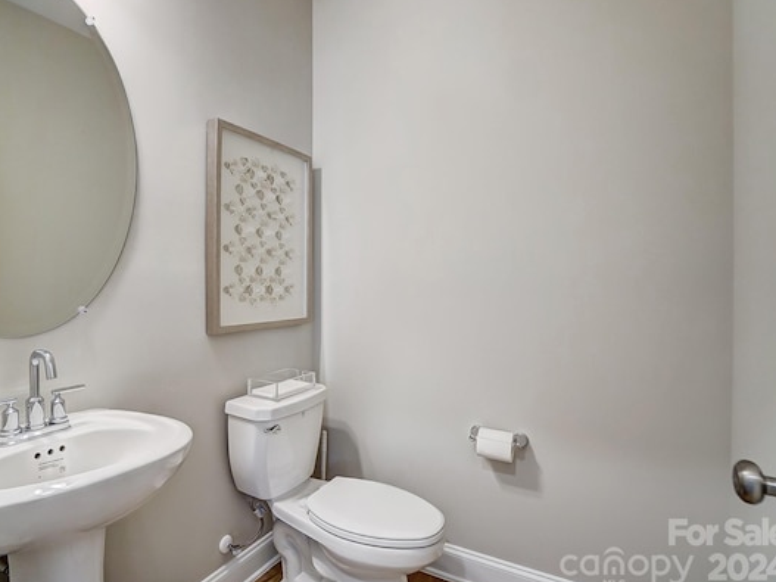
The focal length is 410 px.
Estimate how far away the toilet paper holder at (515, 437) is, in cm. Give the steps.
Edges: (469, 433), (529, 441)
True size ~ 22.8 cm
Size in pixels = sqrt((529 - 469)**2 + (441 - 433)**2) = 61 px
Depth = focal length * true size / size in pixels = 410 * 22.8 / 61 = 153.2 cm
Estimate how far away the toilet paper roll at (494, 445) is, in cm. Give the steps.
Edges: (474, 444), (514, 444)
True size ~ 14.9 cm
Size in pixels = 514 - 474 = 40 px
Depth = focal length * true size / size in pixels = 410 * 14.9 / 40 = 152.7 cm
